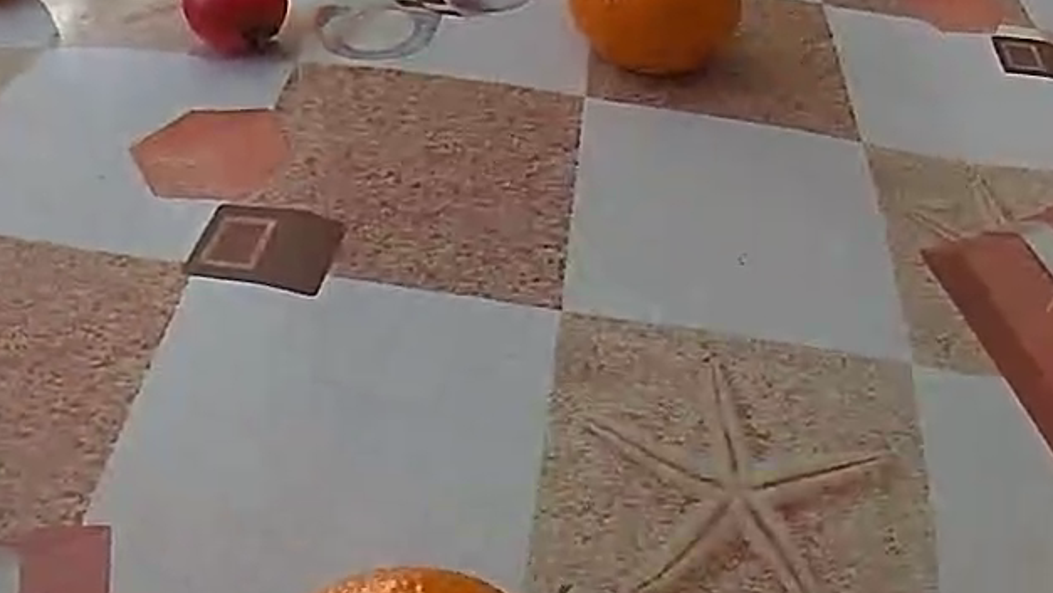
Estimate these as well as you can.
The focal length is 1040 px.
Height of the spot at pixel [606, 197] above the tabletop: 0.0 centimetres
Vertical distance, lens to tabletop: 12.2 centimetres
